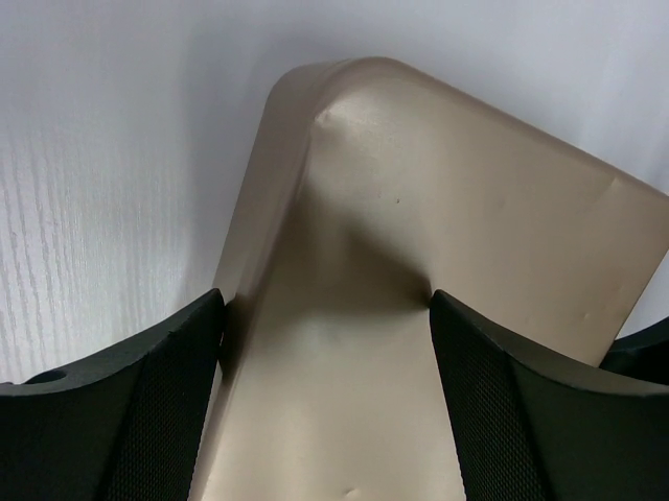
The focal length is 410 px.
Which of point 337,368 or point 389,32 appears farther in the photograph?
point 389,32

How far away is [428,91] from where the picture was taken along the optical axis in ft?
0.396

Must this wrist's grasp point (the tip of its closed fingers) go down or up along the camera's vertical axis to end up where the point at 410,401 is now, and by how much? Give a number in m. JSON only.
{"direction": "down", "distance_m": 0.040}

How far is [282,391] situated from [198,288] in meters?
0.069

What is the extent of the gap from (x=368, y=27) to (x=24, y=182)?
0.475 ft

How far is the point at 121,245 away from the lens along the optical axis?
0.166 m

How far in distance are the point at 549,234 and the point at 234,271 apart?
12.0cm

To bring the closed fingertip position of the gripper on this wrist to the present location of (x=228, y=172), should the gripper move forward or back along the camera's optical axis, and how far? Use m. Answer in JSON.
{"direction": "forward", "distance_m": 0.021}

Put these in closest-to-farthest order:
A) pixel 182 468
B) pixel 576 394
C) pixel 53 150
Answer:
pixel 576 394 → pixel 182 468 → pixel 53 150

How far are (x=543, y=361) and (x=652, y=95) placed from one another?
0.235m

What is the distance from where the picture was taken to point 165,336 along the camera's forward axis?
0.099 metres

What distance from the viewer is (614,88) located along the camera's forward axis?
0.732ft

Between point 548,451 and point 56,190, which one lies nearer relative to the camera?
point 548,451

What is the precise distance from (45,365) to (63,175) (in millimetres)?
83

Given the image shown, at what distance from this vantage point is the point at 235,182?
173mm

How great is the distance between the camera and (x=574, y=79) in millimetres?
212

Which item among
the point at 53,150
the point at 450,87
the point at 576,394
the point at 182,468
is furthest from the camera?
the point at 53,150

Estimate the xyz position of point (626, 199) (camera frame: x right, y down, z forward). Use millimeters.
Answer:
(121, -22, 169)

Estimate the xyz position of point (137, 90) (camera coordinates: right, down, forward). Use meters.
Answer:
(-0.072, -0.060, 0.149)

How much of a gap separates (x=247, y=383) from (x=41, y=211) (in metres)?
0.102

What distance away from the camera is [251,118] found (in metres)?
0.166

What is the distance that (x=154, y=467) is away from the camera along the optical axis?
3.44 inches

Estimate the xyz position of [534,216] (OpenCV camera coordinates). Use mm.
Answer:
(74, -14, 152)

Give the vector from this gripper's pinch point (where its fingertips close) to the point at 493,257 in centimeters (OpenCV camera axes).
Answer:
(6.2, -1.7, 0.1)

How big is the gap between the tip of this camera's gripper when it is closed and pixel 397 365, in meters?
0.036

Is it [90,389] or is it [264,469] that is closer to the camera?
[90,389]

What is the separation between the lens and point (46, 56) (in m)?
0.137
